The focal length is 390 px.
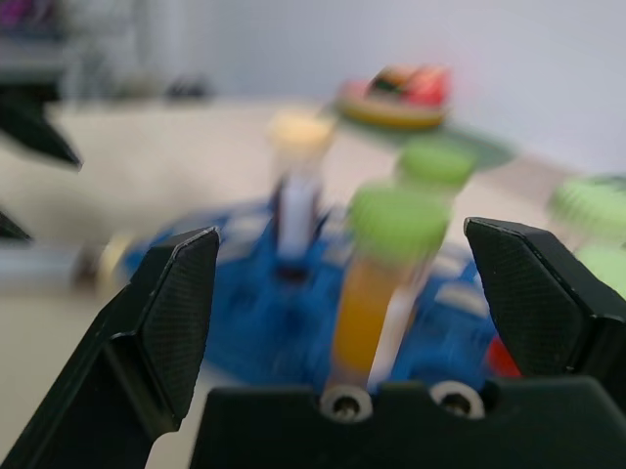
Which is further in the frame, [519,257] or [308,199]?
[308,199]

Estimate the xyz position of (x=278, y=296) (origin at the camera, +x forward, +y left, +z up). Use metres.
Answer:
(0.192, 0.015, -0.031)

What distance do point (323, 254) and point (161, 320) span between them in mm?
165

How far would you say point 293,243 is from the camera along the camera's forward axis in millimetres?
222

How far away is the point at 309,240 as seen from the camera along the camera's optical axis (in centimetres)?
22.9

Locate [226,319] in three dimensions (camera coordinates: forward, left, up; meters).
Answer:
(0.180, 0.039, -0.040)

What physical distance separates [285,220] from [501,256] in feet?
0.46

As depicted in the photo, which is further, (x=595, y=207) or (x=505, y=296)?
(x=595, y=207)

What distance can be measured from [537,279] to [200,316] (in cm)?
7.0

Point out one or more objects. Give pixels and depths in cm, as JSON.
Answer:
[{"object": "yellow tube", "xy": [375, 290], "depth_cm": 13.4}]

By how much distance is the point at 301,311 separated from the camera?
0.18 metres

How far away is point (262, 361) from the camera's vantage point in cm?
16.5

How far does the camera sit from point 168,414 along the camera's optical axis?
6.9cm

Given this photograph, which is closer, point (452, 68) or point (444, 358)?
point (444, 358)

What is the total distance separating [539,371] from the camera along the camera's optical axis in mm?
72

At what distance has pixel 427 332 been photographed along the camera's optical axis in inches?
7.13

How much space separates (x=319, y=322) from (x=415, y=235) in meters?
0.08

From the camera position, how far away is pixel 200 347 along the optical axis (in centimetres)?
8.4
